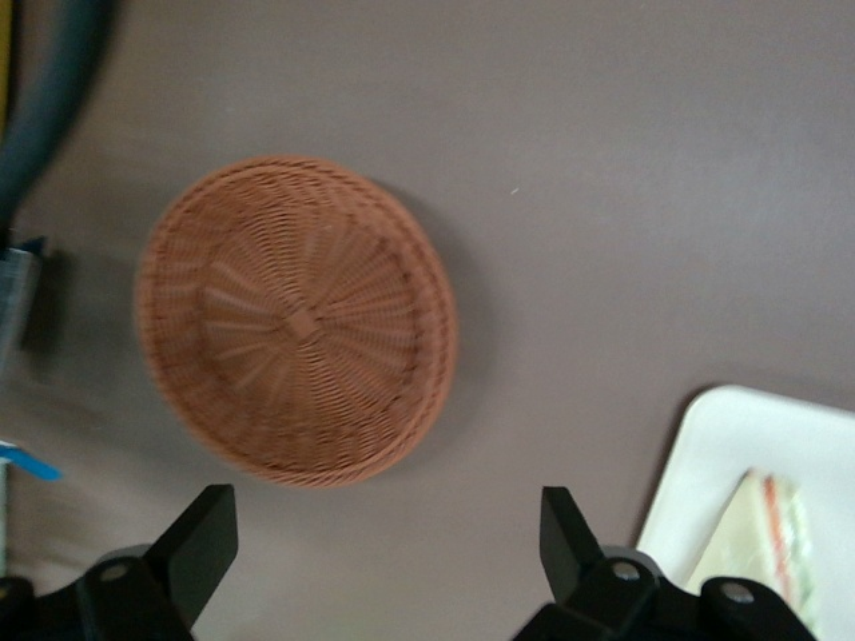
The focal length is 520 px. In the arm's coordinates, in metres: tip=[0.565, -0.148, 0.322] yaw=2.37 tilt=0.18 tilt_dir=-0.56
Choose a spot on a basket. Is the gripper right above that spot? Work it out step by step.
Basket: at (297, 321)
Spot straight below the gripper: (477, 315)
Error right in the picture ≈ -0.167 m
Error up in the picture ≈ -0.006 m
Picture right, in the arm's axes = (cos(yaw), sin(yaw)) = (cos(2.37), sin(2.37)) = (-0.717, 0.697)
Picture up, in the arm's axes = (-sin(yaw), cos(yaw)) = (-0.697, -0.717)
Move = error right × picture right + error up × picture up = -0.167 × (-0.717, 0.697) + (-0.006) × (-0.697, -0.717) = (0.124, -0.112) m
New position = tip + move = (0.565, -0.148) + (0.124, -0.112) = (0.689, -0.260) m
Distance to move = √(0.124² + (-0.112)²) = 0.167 m
Lined up (within 0.02 m)? 0.167 ≥ 0.02, so no
